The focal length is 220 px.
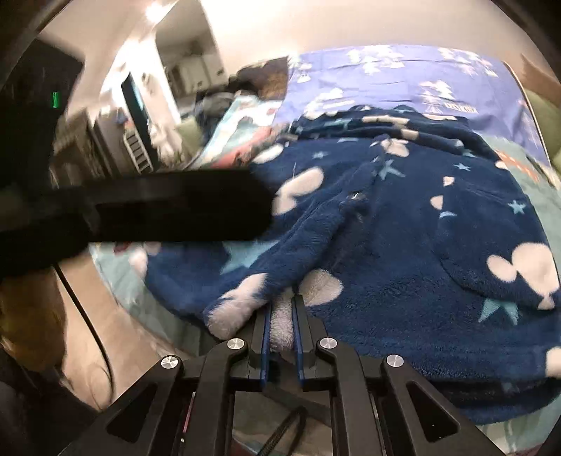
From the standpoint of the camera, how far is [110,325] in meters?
0.970

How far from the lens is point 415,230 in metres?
0.134

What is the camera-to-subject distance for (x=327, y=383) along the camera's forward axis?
0.215 feet

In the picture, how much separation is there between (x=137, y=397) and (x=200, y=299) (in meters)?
0.088

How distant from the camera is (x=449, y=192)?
15.1 cm

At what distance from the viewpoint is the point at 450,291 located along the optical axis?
0.315 ft

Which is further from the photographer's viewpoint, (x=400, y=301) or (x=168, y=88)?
(x=168, y=88)

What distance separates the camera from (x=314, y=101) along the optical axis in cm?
96.5

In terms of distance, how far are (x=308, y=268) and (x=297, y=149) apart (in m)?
0.229

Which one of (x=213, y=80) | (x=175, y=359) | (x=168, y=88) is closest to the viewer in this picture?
(x=175, y=359)

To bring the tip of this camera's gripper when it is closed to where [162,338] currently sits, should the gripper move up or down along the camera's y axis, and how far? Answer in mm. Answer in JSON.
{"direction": "down", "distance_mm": 53}

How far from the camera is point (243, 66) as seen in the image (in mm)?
1178

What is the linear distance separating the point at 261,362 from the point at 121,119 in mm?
4682

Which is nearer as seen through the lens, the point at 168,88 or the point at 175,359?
the point at 175,359

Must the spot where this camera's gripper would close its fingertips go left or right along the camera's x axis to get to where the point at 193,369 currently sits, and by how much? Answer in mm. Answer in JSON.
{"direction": "left", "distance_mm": 34}

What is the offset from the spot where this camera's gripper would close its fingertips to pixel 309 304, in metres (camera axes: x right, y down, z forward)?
(0.015, -0.003, -0.006)

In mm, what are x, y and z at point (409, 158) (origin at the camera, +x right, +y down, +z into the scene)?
(150, -104, 208)

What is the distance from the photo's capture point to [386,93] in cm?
73.0

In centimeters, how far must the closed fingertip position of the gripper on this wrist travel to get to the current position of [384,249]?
7.6

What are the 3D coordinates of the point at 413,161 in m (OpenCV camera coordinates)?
(0.152, -0.099, 0.202)

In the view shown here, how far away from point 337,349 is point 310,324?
0.021 metres

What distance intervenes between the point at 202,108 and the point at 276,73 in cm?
55.6

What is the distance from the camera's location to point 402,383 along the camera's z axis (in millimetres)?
54

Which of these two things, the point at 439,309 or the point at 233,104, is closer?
the point at 439,309

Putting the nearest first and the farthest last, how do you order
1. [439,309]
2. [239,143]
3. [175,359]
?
[175,359]
[439,309]
[239,143]

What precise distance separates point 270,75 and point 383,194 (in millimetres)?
1499

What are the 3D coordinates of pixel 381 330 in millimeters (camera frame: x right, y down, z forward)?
(53, 45, 102)
